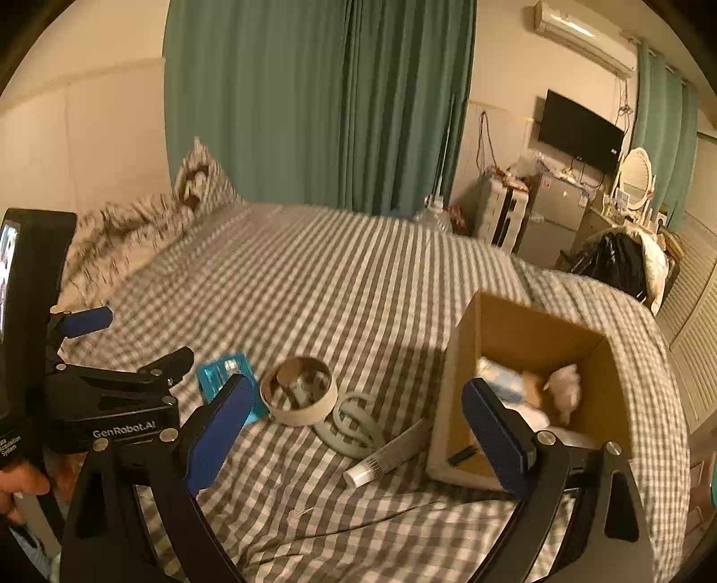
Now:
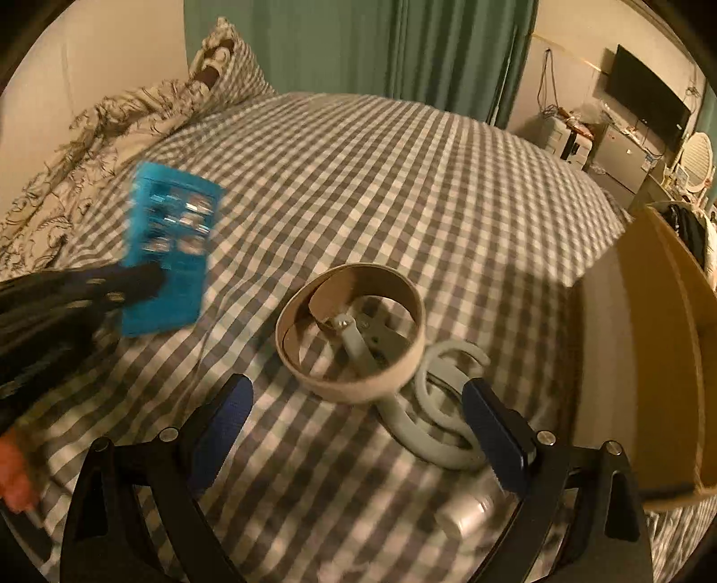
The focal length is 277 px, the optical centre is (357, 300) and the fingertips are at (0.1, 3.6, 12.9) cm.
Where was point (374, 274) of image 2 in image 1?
[310, 361]
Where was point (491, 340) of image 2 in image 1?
[379, 390]
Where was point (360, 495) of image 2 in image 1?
[306, 472]
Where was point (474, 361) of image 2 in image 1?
[367, 402]
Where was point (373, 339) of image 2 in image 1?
[310, 393]
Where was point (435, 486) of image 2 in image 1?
[347, 466]
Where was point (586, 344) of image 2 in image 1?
[442, 385]
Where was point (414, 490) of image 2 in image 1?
[336, 468]
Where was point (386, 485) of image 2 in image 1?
[320, 466]
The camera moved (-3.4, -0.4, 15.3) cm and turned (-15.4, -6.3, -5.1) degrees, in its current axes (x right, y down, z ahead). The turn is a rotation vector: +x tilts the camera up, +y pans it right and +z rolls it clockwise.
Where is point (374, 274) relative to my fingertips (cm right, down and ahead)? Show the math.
Same point in image 1: (310, 361)
Lens distortion: too large to triangulate
Depth ≈ 17.1 cm
Right of the camera = (x − centre x) × depth / focal length = (374 − 357) × 17.1 / 277 = 1.0 cm
Down from the camera = (y − centre y) × depth / focal length = (274 − 300) × 17.1 / 277 = -1.6 cm
Offset = (right, down, depth) − fingertips = (1.0, -1.6, 17.1) − (0.1, 3.6, 12.9) = (0.9, -5.2, 4.2) cm
Between the fingers? no
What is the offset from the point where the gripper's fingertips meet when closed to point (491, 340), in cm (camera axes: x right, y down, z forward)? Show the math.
Same point in image 1: (379, 390)
Lens distortion: too large to triangulate
Depth ≈ 16.7 cm
Right of the camera ≈ 8.8 cm
Down from the camera ≈ 2.6 cm
Offset = (right, down, depth) − fingertips = (8.8, 2.6, 16.7) − (0.1, 3.6, 12.9) = (8.7, -1.0, 3.8) cm
Between the fingers? no
